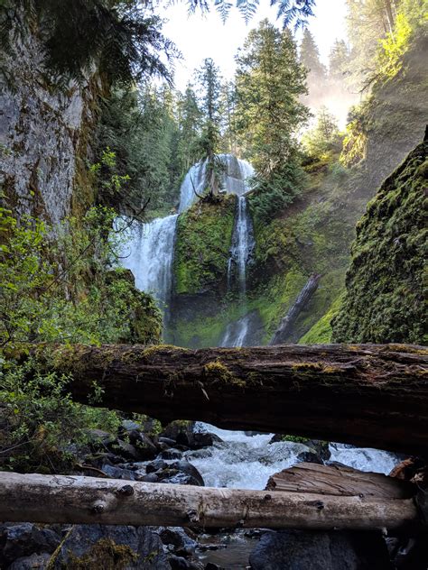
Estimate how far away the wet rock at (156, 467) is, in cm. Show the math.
Opposite edges: (145, 471), (166, 462)
True size ≈ 39.2 cm
Apparent size = √((166 − 145)² + (471 − 462)²) = 23 px
Focal length ≈ 380 px
Distance = focal length × true size / apparent size = 380 × 39.2 / 23 = 647.7 cm
